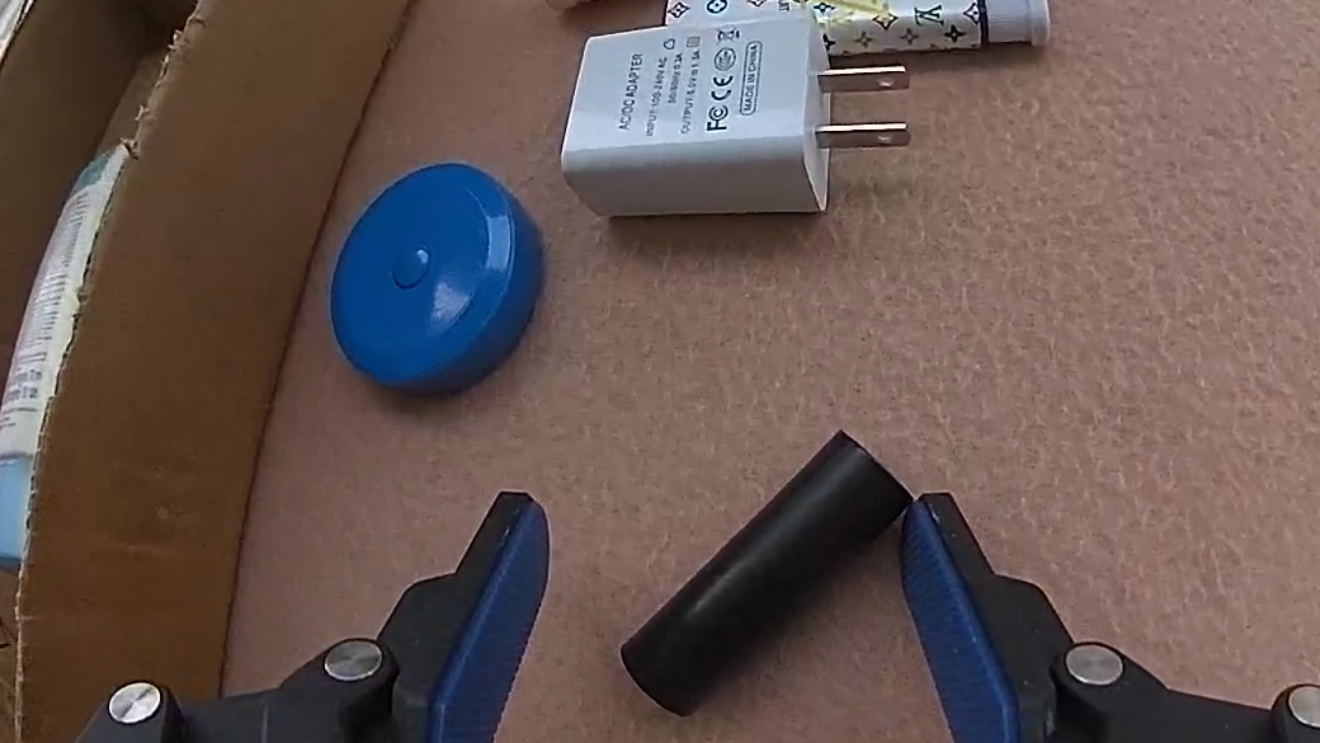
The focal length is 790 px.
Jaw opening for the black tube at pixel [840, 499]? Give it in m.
0.015 m.

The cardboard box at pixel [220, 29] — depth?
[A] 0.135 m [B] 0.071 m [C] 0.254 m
A

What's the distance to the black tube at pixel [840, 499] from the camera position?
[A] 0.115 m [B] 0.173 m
A

